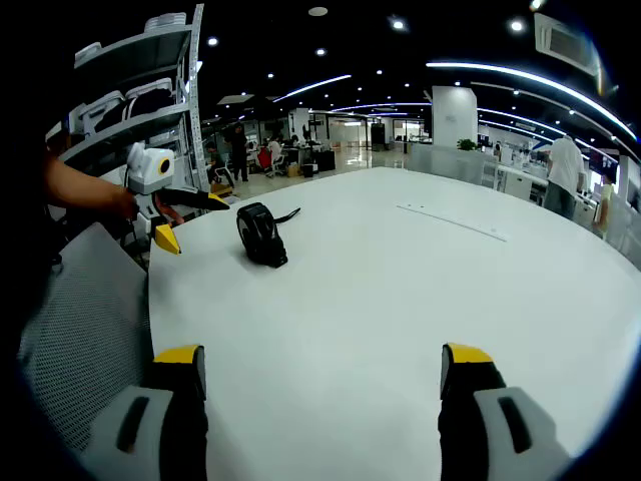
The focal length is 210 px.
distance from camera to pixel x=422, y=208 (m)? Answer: about 0.508 m
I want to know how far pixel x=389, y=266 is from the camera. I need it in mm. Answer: about 305 mm
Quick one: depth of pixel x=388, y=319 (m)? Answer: about 0.219 m
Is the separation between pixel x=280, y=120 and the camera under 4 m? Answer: no
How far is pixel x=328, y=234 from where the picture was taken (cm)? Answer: about 40.9 cm
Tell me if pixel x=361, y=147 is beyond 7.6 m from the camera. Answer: no
